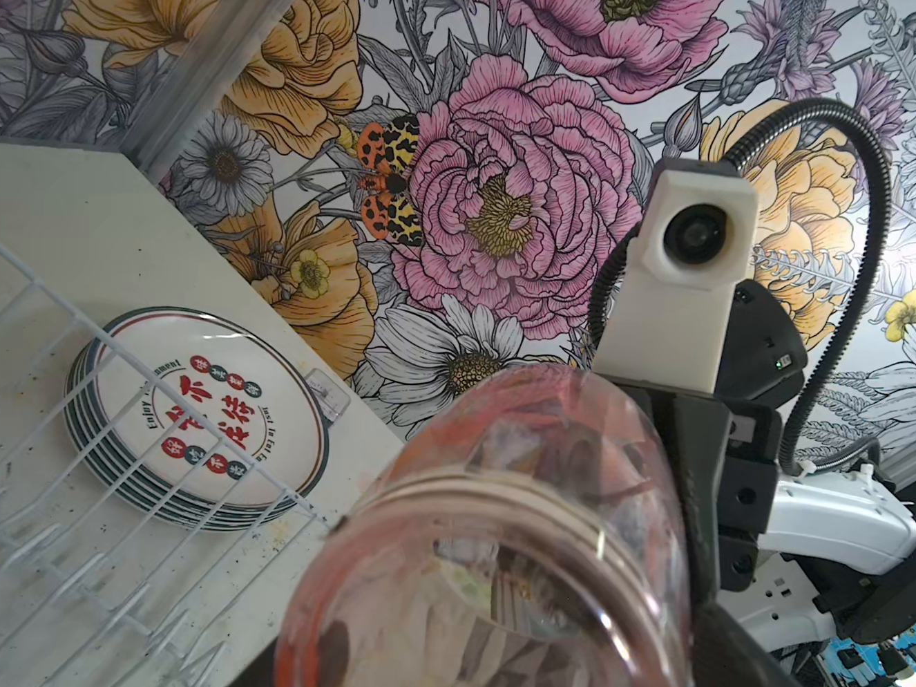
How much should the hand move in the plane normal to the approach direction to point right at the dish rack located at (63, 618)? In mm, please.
Shift 265 millimeters left and 160 millimeters down.
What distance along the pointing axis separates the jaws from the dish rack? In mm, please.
Close to 128 millimeters.
